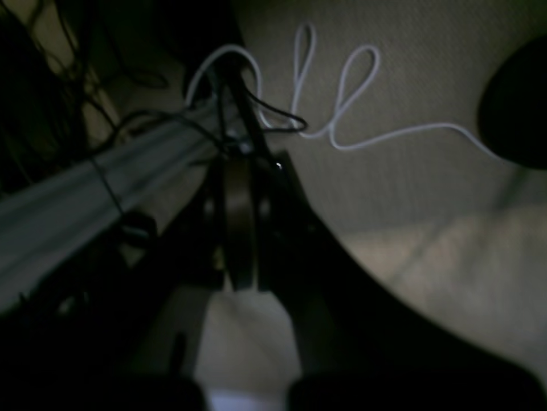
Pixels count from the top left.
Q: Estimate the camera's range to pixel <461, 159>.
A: 0.56 m.
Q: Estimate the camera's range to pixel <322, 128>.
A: 0.56 m.
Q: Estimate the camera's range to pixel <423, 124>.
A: 0.54 m.
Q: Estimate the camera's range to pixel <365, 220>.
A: 0.64 m.
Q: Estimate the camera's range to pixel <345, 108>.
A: 0.54 m.
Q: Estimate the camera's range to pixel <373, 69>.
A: 0.50 m.
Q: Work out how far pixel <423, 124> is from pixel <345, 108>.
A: 0.13 m.
